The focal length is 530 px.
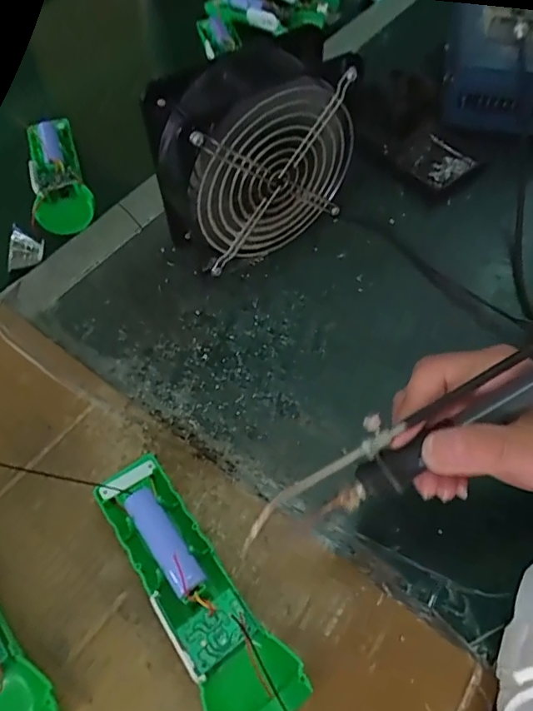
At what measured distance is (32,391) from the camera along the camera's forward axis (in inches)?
14.55

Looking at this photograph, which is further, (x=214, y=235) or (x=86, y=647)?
(x=214, y=235)

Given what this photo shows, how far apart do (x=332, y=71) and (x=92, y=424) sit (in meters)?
0.273

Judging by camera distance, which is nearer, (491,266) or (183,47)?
(491,266)

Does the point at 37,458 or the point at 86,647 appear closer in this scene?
the point at 86,647

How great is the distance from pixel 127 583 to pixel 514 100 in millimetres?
417

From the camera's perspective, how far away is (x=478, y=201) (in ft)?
1.458

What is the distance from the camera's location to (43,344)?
38.4 centimetres

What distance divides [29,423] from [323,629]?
23.1 cm

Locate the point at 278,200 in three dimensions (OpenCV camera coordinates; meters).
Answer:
(0.009, -0.114, 0.389)

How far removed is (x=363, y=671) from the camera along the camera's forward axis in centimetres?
29.0

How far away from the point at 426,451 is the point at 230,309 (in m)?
0.217

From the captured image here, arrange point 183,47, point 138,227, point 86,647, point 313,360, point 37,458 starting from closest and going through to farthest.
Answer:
point 86,647, point 37,458, point 313,360, point 138,227, point 183,47

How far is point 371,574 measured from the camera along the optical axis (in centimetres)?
31.5

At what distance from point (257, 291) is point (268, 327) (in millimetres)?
34

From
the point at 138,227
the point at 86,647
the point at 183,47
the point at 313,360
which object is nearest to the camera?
the point at 86,647

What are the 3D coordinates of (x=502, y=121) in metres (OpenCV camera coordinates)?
(0.191, -0.190, 0.428)

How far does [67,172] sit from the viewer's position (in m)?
0.442

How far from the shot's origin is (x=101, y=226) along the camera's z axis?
436 millimetres

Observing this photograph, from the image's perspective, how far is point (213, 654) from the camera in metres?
0.267

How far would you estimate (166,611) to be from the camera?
0.284 m

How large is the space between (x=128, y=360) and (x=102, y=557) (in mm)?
138

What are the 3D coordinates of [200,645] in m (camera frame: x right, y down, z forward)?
(-0.034, 0.148, 0.270)
